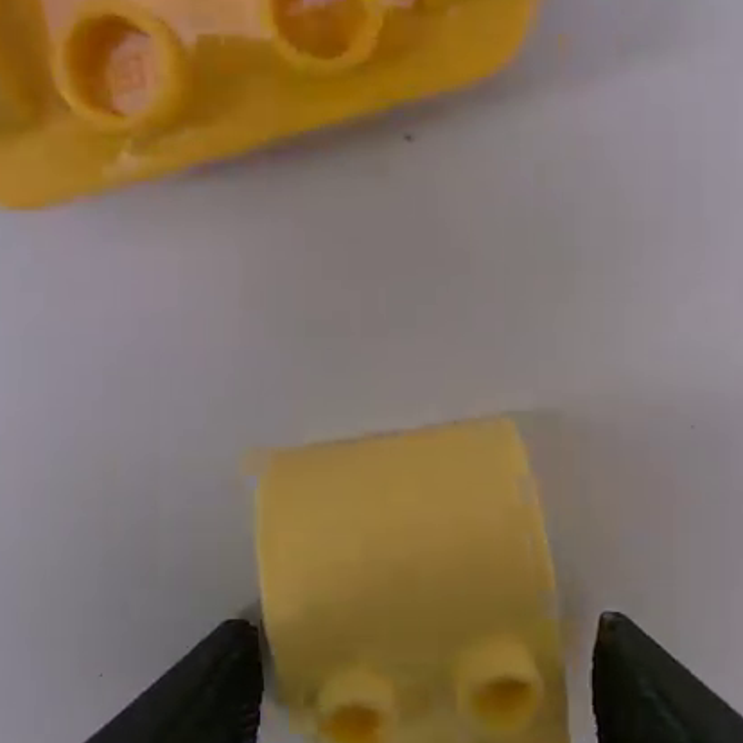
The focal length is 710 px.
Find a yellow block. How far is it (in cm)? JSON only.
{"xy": [410, 541], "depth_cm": 7.8}
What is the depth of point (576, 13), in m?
0.07
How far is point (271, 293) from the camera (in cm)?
7.9
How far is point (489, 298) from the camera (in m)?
0.08
